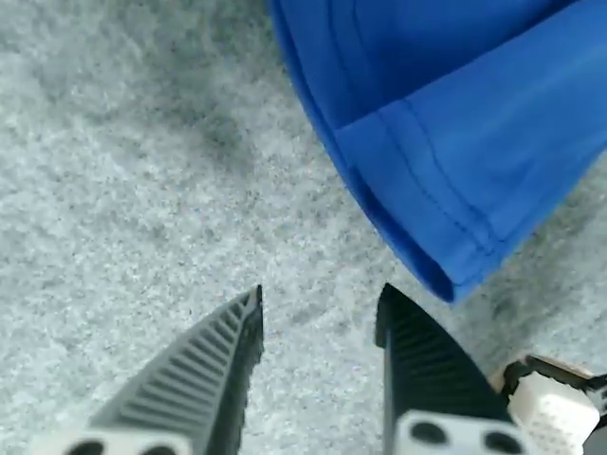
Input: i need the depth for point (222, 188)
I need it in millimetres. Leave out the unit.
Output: 137
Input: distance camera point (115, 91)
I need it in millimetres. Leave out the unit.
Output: 113
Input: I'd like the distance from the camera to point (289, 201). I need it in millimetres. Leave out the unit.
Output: 145
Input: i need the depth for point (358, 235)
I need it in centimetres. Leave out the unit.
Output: 16.1
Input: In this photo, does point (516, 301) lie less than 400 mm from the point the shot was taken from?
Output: yep
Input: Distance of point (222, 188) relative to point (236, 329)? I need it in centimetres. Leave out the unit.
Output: 4.9
